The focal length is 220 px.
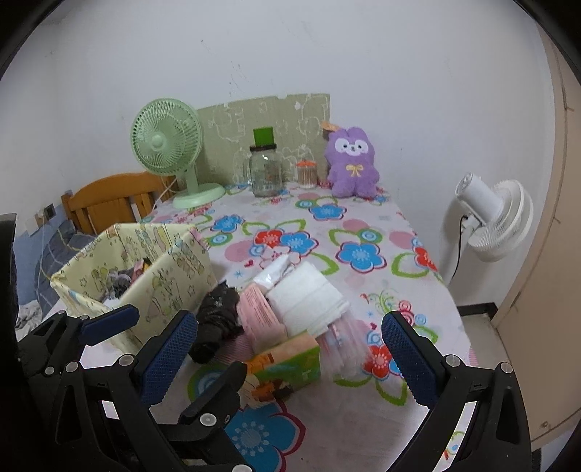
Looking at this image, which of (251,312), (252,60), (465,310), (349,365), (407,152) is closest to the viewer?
(349,365)

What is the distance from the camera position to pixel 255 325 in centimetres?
22.8

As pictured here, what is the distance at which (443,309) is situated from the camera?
0.760 ft

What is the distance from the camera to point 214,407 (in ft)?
0.247

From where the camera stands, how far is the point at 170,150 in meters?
0.462

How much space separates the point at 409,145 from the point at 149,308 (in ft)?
2.485

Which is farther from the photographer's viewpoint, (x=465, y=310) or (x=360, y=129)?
(x=465, y=310)

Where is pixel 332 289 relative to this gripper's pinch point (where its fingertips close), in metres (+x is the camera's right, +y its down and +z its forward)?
(0.044, 0.005, 0.096)

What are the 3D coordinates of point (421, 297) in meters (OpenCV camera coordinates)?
(0.178, 0.065, 0.256)

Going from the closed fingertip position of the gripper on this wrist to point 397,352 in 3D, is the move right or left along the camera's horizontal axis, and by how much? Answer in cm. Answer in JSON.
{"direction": "right", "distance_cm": 5.0}

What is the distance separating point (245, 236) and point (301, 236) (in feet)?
0.355

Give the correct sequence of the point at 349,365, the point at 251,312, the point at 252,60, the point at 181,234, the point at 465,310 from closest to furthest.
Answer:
the point at 349,365 → the point at 251,312 → the point at 181,234 → the point at 252,60 → the point at 465,310

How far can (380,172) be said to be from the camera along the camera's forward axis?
0.647 meters

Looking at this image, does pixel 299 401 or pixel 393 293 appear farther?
pixel 393 293

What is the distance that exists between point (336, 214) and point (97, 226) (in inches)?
48.17

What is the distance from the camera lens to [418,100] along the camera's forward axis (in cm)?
48.9

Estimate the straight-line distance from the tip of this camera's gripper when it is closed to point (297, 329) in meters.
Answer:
0.093

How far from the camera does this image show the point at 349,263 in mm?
332

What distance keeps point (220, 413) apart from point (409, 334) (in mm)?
90

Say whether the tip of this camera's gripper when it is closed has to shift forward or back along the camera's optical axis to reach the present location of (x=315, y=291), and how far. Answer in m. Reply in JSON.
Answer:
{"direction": "forward", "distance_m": 0.104}

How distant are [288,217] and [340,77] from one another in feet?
1.510

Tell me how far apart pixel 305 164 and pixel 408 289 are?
432mm

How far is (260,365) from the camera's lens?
149 mm

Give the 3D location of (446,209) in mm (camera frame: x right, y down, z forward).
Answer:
(581, -145, 669)

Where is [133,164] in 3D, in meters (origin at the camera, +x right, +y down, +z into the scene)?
(-0.647, -0.352, 0.718)

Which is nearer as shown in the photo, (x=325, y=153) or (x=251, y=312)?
(x=251, y=312)

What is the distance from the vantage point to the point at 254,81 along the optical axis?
0.536 meters
